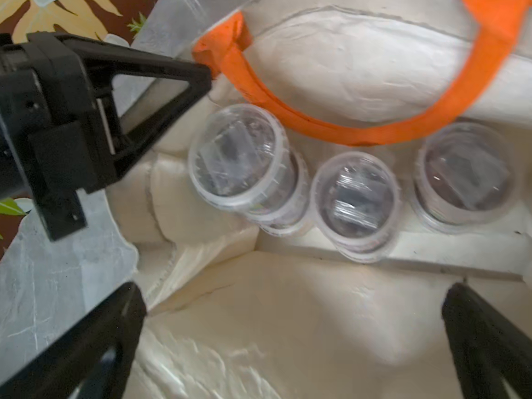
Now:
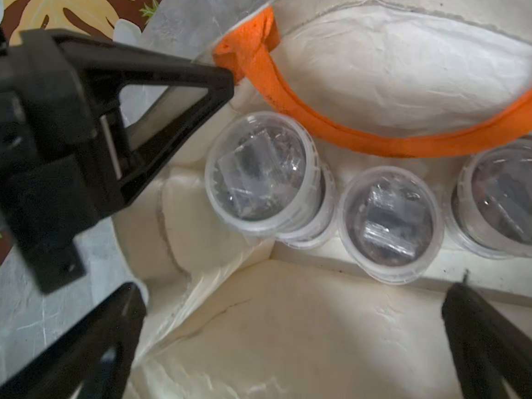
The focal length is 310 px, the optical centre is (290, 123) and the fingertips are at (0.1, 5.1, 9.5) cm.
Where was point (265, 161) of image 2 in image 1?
[241, 147]
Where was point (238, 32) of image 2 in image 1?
[212, 33]
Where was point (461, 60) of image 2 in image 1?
[405, 54]
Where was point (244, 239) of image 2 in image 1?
[226, 222]
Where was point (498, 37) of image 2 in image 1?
[430, 32]
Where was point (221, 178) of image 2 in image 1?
[203, 163]
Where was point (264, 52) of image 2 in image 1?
[237, 50]
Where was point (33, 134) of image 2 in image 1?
[46, 103]
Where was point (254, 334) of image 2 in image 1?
[237, 311]
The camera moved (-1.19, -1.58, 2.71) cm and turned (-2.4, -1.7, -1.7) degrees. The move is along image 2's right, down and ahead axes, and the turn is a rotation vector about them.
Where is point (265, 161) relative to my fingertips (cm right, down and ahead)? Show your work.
Match in image 1: (241, 147)
Lens distortion: small
Without the rotation = (241, 147) rotated by (2.4, 1.7, 1.7) degrees = (250, 133)
Parallax in y = 133 − 161 = -28 px
Pixels from centre = 133 − 123 = 10 px
Depth = (focal length × move down − pixels from centre × move ahead) / parallax = (310 × (-1.58) − 10 × 2.71) / (-28) = (-489.8 − 27.1) / (-28) = -516.9 / (-28) = 18.5 cm
Right of the camera ≈ -1.5 cm
Down from the camera ≈ 2.1 cm
Offset = (right, down, depth) − fingertips = (-1.5, 2.1, 18.5) − (0.1, 5.1, 9.5) = (-1.6, -3.0, 9.0) cm
Between the fingers? no
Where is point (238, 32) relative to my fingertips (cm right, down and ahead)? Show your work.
Match in image 1: (212, 33)
Lens distortion: small, but non-square pixels can throw off triangulation
Depth by eye ≈ 15.4 cm
Right of the camera ≈ -2.6 cm
Down from the camera ≈ -4.2 cm
Offset = (right, down, depth) − fingertips = (-2.6, -4.2, 15.4) − (0.1, 5.1, 9.5) = (-2.7, -9.3, 5.9) cm
Between the fingers? no
